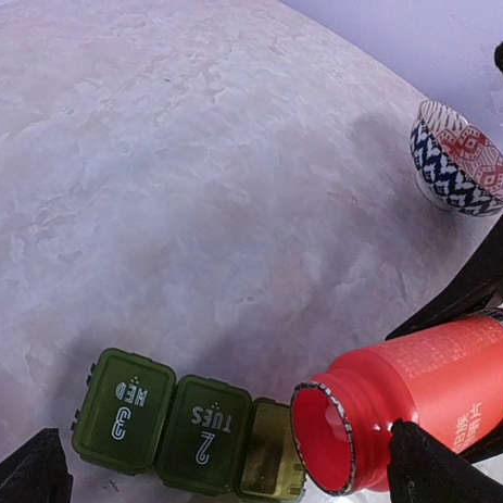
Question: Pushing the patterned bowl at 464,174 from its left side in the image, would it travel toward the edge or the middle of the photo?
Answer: the edge

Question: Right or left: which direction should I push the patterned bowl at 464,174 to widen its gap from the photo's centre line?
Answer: right

